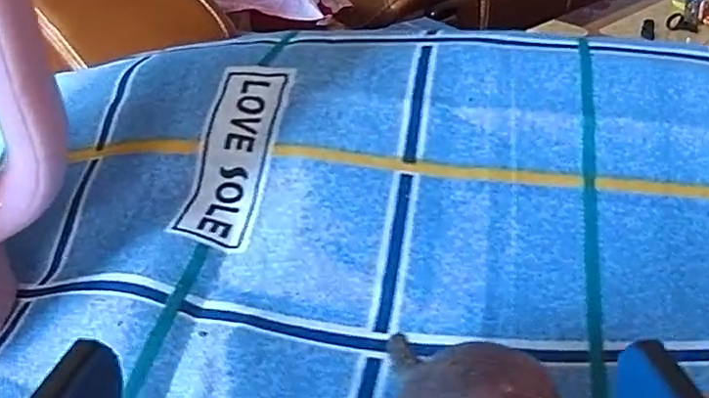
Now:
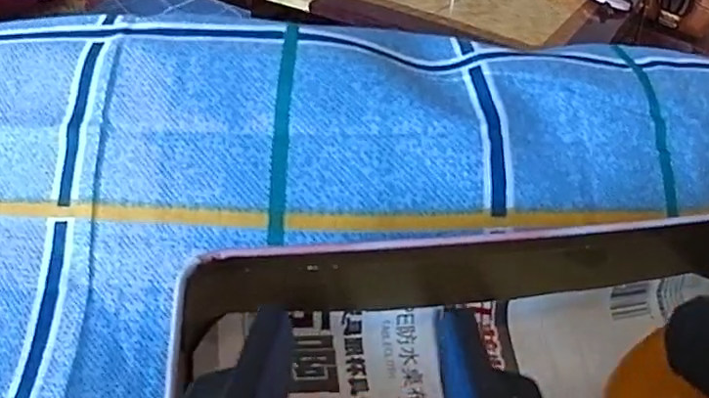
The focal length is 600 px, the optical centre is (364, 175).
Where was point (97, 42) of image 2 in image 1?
out of view
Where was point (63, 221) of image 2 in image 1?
out of view
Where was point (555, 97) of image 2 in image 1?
out of view
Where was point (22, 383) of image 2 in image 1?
out of view
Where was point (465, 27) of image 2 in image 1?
out of view
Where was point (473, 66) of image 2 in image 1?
out of view
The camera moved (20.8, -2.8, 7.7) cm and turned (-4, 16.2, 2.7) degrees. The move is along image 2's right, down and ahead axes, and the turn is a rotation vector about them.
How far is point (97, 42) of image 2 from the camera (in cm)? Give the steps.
In image 1: out of view, so can't triangulate
Estimated depth ≈ 22.2 cm
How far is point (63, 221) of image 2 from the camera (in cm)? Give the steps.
In image 1: out of view, so can't triangulate
Estimated depth ≈ 19.3 cm
